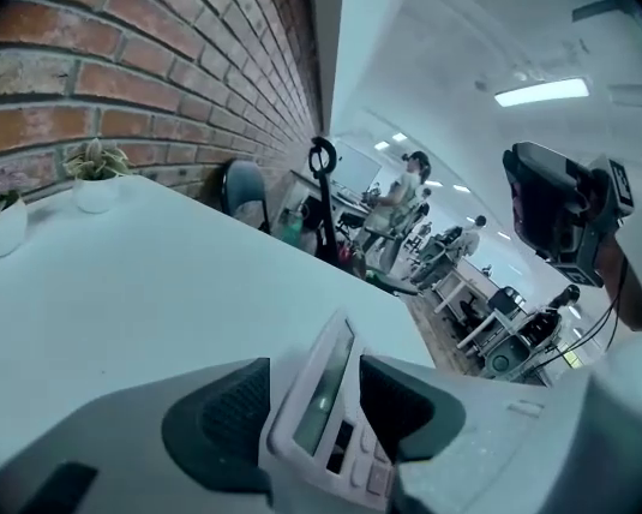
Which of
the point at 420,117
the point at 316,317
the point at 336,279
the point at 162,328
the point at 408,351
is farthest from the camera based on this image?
the point at 420,117

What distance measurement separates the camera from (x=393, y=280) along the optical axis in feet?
3.513

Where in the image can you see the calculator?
[321, 404]

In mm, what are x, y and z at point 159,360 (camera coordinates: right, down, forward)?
(-109, 69, 86)

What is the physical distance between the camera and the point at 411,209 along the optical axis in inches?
65.14

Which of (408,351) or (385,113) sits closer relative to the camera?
(408,351)

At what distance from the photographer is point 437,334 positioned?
2.270 metres

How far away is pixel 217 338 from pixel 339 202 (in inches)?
62.09

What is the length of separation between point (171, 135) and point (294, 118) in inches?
40.79

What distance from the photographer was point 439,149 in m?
2.541

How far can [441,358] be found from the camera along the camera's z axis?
71.84 inches

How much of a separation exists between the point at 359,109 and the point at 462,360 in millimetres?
4026

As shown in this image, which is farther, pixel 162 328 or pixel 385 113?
pixel 385 113

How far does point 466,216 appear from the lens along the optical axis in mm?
3791

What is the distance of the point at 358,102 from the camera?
89.77 inches

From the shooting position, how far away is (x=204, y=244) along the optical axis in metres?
0.203

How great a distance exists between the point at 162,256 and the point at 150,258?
1.3cm

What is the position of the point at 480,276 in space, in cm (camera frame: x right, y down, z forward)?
(310.7, 35.2, 288.1)
